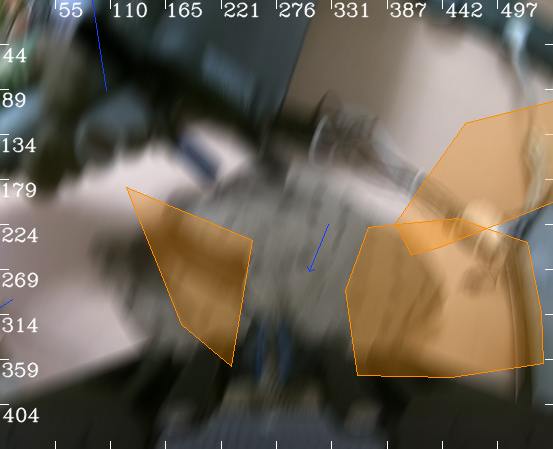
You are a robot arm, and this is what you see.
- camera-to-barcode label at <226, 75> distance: 6.3 in
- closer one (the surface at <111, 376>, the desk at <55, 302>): The surface at <111, 376>
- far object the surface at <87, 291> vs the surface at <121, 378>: The surface at <87, 291>
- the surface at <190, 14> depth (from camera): 14.2 in
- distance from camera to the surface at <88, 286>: 8.3 in
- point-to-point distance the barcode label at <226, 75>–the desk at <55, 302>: 7.8 in
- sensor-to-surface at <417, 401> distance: 2.1 in
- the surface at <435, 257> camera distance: 13.9 in
